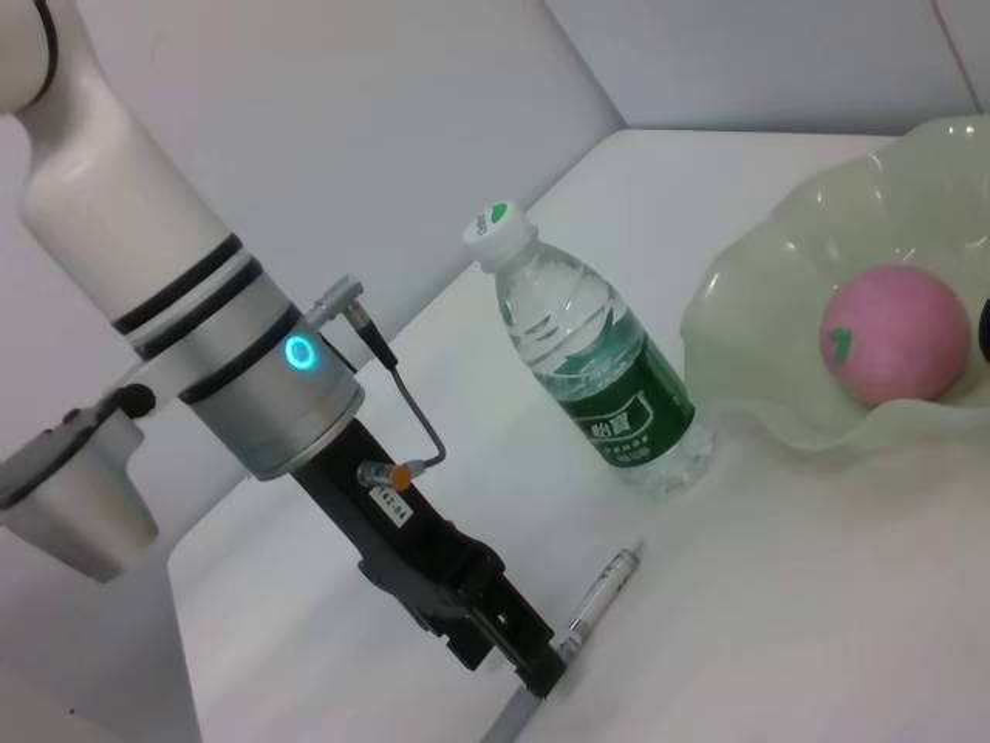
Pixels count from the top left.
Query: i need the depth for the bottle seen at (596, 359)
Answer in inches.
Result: 17.9 in.
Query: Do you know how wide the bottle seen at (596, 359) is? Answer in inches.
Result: 2.3 in.
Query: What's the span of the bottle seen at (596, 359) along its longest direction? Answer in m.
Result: 0.179 m.
